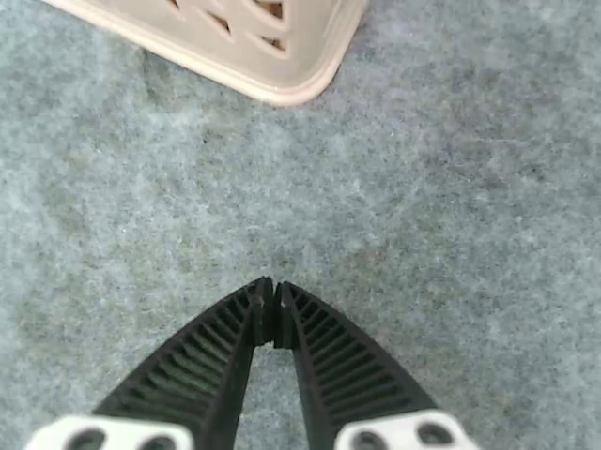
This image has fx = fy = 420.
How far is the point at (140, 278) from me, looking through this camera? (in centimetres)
13.7 centimetres or so.

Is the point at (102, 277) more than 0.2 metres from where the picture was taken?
no

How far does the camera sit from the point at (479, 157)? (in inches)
Maybe 5.7 inches.

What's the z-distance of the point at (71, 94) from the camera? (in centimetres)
Roughly 14.6 centimetres from the viewpoint.

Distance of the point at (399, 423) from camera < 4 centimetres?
no

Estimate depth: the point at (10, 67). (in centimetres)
It's 14.7 centimetres away.

